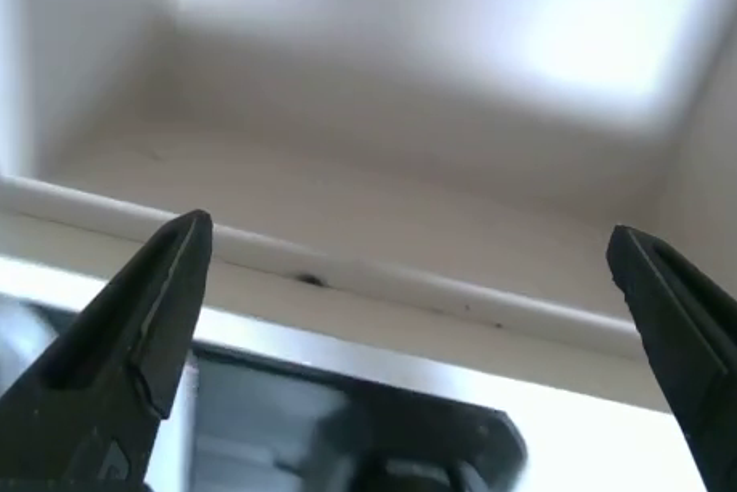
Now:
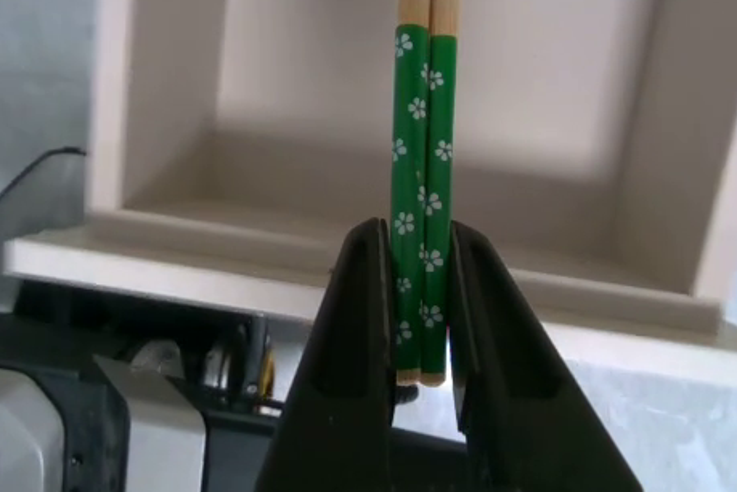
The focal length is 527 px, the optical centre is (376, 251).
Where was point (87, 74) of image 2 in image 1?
out of view
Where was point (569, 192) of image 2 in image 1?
[603, 144]
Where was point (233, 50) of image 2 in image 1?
out of view
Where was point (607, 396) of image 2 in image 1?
hidden
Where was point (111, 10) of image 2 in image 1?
out of view
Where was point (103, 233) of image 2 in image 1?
out of view
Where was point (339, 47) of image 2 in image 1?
out of view
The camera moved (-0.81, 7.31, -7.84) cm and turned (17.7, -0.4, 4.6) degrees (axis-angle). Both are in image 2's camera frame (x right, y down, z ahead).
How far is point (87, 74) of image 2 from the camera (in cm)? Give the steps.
Same point in image 1: out of view, so can't triangulate
Depth ≈ 80.9 cm
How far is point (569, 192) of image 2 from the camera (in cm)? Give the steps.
Same point in image 1: (603, 144)
Lens distortion: small
Without the rotation = (603, 144) rotated by (-17.7, 0.4, -4.6) degrees = (600, 290)
Disparity in y = 290 − 192 = 98 px
Pixels from centre = 290 − 251 = 39 px
Depth = (focal length × move down − pixels from centre × move ahead) / disparity = (527 × 7.31 − 39 × (-7.84)) / 98 = (3852.37 − (-305.76)) / 98 = 4158.13 / 98 = 42.4 cm
